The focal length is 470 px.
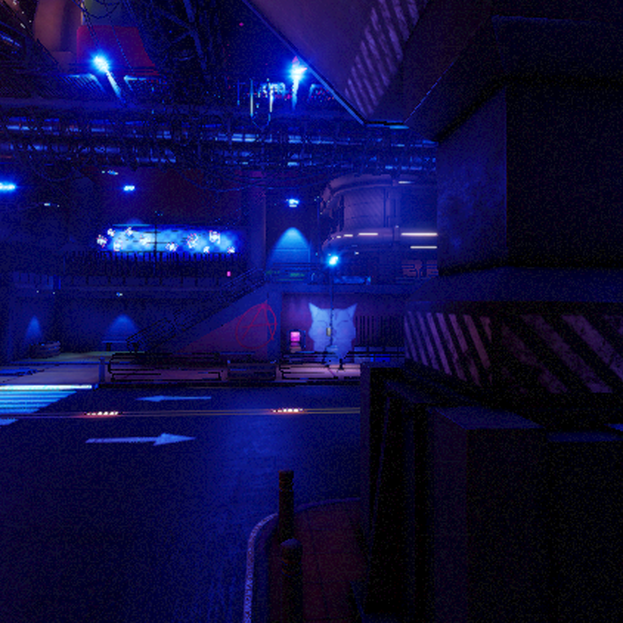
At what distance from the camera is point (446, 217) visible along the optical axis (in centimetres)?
634

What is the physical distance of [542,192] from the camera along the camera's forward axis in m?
4.79

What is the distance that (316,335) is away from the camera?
28.3 meters

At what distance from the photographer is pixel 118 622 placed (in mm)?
5857

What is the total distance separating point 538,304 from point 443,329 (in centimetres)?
128

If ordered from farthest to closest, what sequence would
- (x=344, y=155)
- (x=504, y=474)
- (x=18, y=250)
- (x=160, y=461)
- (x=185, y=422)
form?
(x=18, y=250) > (x=344, y=155) > (x=185, y=422) > (x=160, y=461) > (x=504, y=474)

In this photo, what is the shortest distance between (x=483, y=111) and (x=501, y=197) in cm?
112

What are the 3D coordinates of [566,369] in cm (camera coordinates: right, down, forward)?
(231, 51, 434)

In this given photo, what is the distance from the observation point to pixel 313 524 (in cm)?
794

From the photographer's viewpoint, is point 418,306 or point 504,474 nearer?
point 504,474

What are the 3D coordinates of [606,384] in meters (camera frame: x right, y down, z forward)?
(2.68, 0.65, 4.38)

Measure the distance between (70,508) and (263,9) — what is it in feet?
34.0

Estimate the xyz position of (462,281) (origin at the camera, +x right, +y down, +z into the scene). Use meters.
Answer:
(1.74, -0.37, 5.45)

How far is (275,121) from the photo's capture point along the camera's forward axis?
22.0 m

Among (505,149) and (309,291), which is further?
(309,291)

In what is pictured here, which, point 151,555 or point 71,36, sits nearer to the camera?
point 151,555

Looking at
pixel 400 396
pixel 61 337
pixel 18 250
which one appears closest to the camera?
pixel 400 396

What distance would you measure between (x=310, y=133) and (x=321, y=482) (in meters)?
16.9

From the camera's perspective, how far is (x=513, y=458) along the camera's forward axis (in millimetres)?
3627

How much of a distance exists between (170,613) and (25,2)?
2492 inches

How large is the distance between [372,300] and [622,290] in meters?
24.1

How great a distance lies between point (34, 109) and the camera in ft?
67.6

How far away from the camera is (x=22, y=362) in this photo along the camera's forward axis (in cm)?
2673
